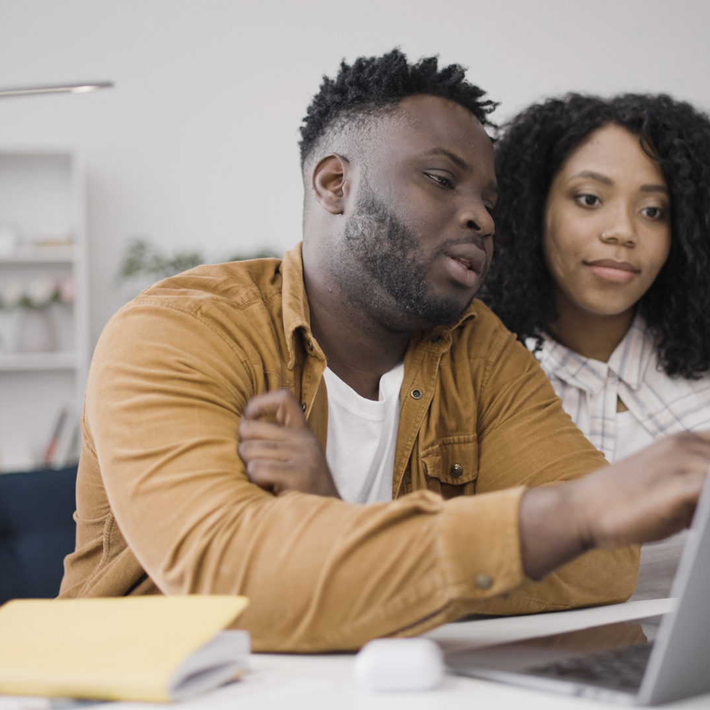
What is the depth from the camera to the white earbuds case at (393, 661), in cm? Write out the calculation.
Edge pixels: (354, 666), (444, 665)
True size parallel to the image plane ~ 6.1 cm
Size in the image = sqrt((444 - 354)**2 + (666 - 665)**2) = 90 px
Focal length ~ 950 px
Distance from the camera = focal length * true size / size in the image = 950 * 6.1 / 90 = 64.4 cm
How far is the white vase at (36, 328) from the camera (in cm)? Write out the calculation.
Edge pixels: (36, 309), (36, 352)
True size parallel to the image plane ~ 18.5 cm
Size in the image = 352 - 309 = 43 px
Distance from the camera = focal length * true size / size in the image = 950 * 18.5 / 43 = 408.7 cm
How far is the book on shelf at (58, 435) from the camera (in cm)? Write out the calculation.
Edge pixels: (67, 407), (47, 468)
True size parallel to the image plane ~ 26.3 cm
Size in the image = sqrt((67 - 47)**2 + (468 - 407)**2) = 64 px
Distance from the camera = focal length * true size / size in the image = 950 * 26.3 / 64 = 390.4 cm
